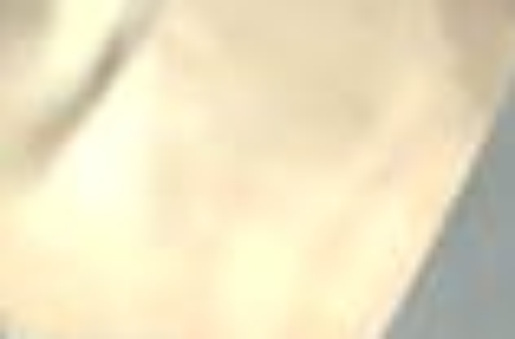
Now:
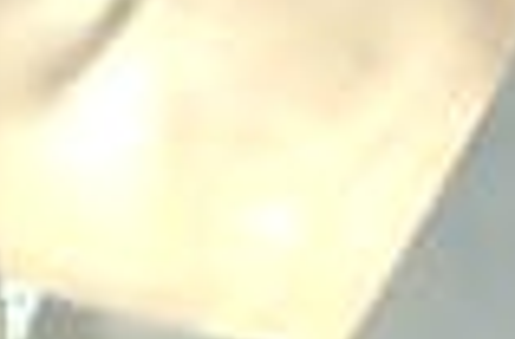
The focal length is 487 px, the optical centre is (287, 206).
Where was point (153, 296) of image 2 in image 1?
out of view
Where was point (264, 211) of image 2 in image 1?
[262, 263]
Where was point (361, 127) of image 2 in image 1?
[356, 176]
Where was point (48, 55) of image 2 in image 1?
[47, 115]
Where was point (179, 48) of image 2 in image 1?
[175, 107]
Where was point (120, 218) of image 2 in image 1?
[120, 274]
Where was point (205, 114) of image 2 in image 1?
[202, 170]
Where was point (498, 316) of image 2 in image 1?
out of view
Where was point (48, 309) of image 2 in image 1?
out of view
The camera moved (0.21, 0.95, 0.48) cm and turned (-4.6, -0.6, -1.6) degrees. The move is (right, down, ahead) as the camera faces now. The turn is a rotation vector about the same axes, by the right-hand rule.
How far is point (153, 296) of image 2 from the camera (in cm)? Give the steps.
Match in image 1: out of view, so can't triangulate
Estimated depth ≈ 37.4 cm
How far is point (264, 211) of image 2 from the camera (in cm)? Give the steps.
Match in image 1: (262, 263)
Lens distortion: small
Corrected for the turn = (262, 263) rotated by (4.6, 0.6, 1.6) degrees = (266, 223)
Parallax in y = 223 − 211 = 12 px
Pixels from centre = 223 − 206 = 17 px
Depth = (focal length × move down − pixels from centre × move ahead) / parallax = (487 × 0.95 − 17 × 0.48) / 12 = (462.65 − 8.16) / 12 = 454.49 / 12 = 37.9 cm
